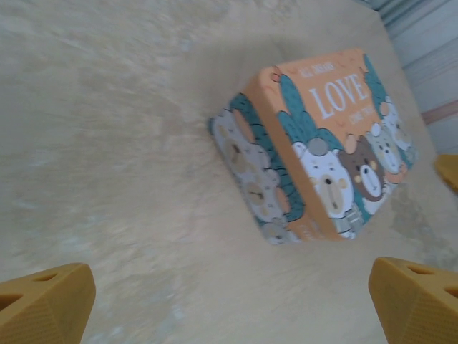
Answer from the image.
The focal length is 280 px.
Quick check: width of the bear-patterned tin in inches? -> Looks like 5.0 in.
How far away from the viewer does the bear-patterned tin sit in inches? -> Roughly 7.5 in from the viewpoint.
